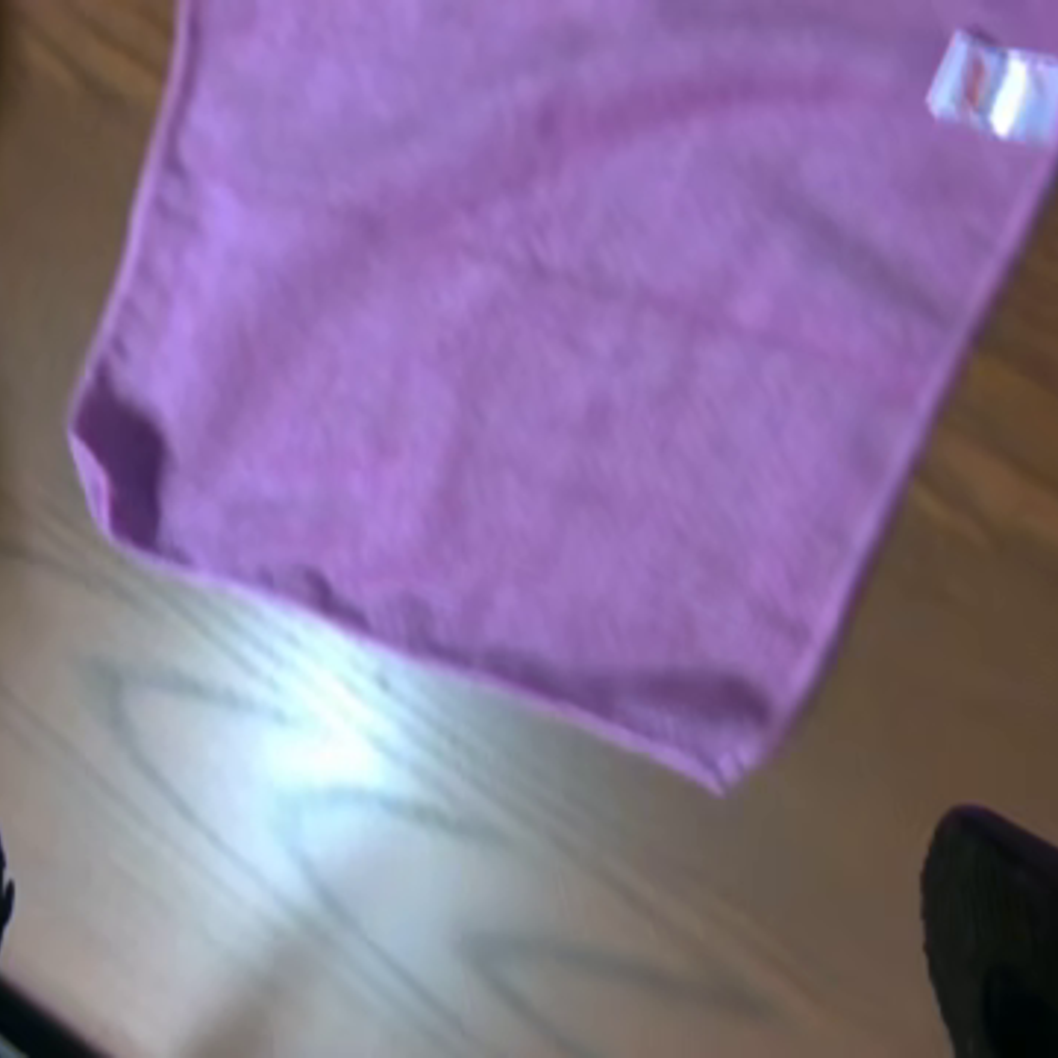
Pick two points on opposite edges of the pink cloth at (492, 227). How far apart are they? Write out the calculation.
Physical span ≈ 29.8 cm
Endpoints: (169, 97), (932, 405)
Span in the image = sqrt((932 - 169)^2 + (405 - 97)^2) = 823 px
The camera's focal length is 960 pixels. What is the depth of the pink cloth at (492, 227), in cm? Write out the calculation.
Distance = focal length * physical span / span in the image = 960 * 29.8 / 823 = 34.8 cm
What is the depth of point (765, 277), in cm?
31.3
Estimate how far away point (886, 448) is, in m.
0.307
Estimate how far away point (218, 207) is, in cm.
36.3
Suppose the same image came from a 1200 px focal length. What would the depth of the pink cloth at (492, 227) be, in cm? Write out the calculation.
Distance = focal length * physical span / span in the image = 1200 * 29.8 / 823 = 43.5 cm
